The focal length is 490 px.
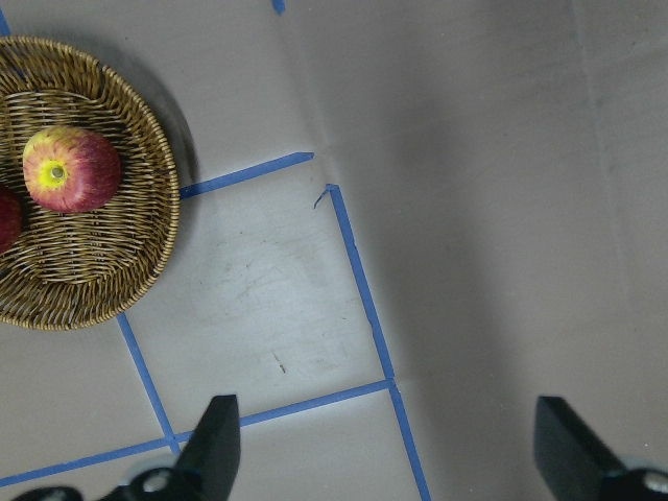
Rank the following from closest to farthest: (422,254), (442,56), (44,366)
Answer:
(442,56), (422,254), (44,366)

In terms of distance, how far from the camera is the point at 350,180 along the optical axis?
1.468ft

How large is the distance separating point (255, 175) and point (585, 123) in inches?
11.73

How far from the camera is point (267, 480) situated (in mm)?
528

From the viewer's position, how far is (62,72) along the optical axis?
42.0cm

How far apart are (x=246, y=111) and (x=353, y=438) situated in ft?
1.135

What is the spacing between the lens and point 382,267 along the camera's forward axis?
1.532 ft

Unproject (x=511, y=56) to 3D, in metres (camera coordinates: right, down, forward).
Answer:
(0.145, -0.165, 0.417)

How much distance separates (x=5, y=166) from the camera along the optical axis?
0.450m

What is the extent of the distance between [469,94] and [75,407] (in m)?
0.503

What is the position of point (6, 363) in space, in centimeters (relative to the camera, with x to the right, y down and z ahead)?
(-34.8, 11.8, 50.1)

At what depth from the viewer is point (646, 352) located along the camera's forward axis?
0.481 metres

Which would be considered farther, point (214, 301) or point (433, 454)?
point (433, 454)

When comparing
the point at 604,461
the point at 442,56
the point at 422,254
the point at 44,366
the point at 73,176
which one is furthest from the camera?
the point at 44,366

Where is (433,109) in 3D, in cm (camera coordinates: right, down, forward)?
(8.0, -12.4, 43.0)

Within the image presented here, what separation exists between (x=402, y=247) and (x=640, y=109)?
0.240 meters

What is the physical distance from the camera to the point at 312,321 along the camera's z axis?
48.2cm

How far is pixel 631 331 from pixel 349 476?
0.325 metres

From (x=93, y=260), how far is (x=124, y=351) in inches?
3.86

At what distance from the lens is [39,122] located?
17.36 inches

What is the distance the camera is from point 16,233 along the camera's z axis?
44.6cm

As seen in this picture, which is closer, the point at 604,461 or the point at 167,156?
the point at 604,461

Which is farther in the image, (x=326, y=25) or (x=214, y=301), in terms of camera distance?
(x=214, y=301)
